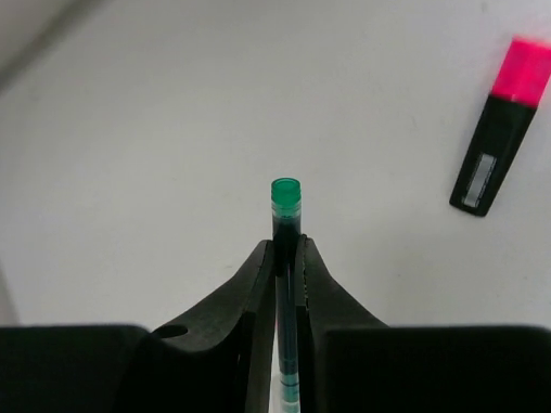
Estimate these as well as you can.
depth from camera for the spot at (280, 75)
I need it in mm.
roughly 319 mm
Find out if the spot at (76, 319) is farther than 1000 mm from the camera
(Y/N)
N
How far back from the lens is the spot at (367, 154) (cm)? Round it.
roughly 29 cm
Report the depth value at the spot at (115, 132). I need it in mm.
roughly 427 mm
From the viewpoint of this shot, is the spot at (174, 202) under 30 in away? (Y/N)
Y
